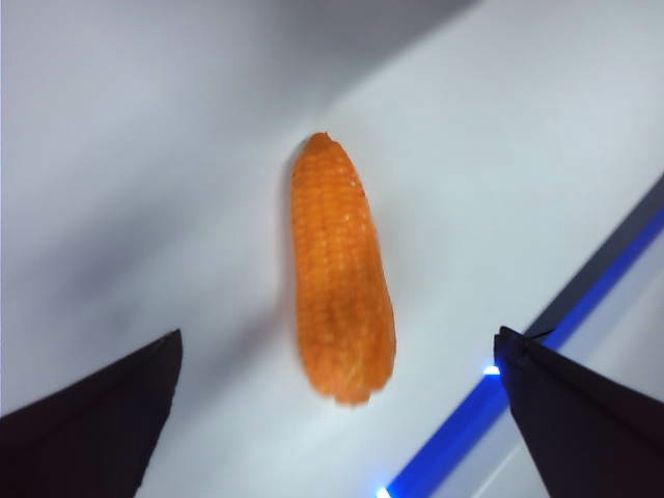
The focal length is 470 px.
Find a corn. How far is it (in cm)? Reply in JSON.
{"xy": [347, 341], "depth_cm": 21.1}
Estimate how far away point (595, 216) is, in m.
0.304
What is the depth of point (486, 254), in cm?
28.1
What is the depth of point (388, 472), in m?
0.257
